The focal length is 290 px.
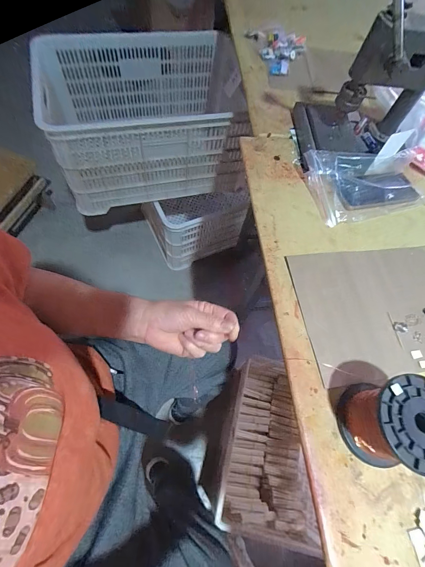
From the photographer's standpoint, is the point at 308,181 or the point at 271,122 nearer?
the point at 308,181

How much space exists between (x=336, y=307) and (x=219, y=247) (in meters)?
0.869

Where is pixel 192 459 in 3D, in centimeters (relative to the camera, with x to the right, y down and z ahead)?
(-6.9, 60.2, 98.1)

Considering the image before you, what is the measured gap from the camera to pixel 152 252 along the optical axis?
1.296 m

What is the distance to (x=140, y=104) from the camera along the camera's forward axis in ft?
3.371

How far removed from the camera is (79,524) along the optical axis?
0.387 metres

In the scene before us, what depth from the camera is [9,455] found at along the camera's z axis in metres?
0.251

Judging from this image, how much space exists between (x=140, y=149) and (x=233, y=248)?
2.010 ft

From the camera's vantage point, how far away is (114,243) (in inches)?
52.20

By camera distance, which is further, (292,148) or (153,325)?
(292,148)

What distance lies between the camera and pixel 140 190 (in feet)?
3.021

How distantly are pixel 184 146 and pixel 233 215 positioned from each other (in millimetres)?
366

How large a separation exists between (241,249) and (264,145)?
0.703 metres

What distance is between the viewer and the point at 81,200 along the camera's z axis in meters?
0.898

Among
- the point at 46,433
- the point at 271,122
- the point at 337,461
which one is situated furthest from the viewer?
the point at 271,122

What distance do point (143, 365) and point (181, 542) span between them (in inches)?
12.00

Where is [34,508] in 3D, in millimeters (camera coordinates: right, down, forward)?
(-167, 212, 270)

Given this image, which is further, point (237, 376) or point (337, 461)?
point (237, 376)

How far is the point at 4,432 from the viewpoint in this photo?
247mm

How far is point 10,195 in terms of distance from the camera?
1096 millimetres

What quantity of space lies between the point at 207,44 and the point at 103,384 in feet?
3.422

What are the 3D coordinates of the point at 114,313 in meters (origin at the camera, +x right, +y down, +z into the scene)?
(-0.130, 0.040, 0.380)

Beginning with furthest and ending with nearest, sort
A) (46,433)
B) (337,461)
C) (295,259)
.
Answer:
1. (295,259)
2. (337,461)
3. (46,433)
